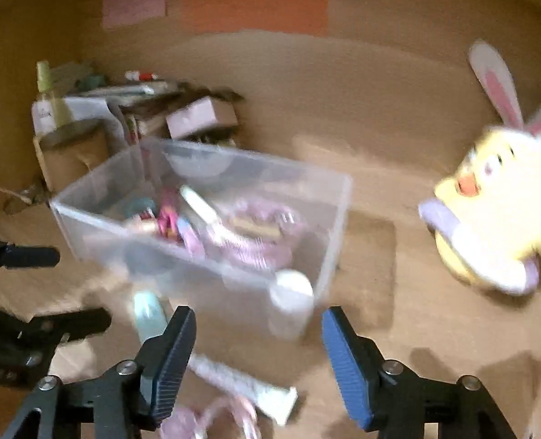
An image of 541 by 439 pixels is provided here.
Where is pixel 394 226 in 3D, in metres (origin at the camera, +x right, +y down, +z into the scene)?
(0.159, 0.007, 0.336)

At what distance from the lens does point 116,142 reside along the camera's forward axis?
32.3 centimetres

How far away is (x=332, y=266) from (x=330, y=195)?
0.129m

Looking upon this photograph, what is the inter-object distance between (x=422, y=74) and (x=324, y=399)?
35.5 centimetres

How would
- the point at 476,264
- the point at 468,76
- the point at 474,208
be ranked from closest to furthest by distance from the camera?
the point at 476,264 < the point at 474,208 < the point at 468,76

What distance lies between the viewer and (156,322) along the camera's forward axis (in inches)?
7.70

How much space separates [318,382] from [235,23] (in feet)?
1.356

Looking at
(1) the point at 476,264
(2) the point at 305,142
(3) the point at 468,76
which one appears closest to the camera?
(1) the point at 476,264

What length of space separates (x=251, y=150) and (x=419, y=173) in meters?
0.245

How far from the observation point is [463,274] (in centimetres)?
23.9

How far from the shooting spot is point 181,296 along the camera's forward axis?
0.711 ft

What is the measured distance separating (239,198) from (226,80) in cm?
17.8

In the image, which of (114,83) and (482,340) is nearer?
(482,340)

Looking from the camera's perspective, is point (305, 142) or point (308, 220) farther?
point (305, 142)

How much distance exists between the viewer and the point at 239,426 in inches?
5.79

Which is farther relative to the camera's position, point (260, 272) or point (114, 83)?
point (114, 83)

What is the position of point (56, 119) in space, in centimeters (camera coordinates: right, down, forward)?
(-28.9, -14.7, 28.5)

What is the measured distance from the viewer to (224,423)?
0.148 m

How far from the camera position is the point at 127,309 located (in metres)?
0.214

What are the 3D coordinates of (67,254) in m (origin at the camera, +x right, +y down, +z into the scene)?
(-0.233, 0.035, 0.260)

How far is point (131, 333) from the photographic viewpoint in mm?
196

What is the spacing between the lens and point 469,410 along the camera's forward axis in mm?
49

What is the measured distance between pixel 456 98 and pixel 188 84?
1.223 feet
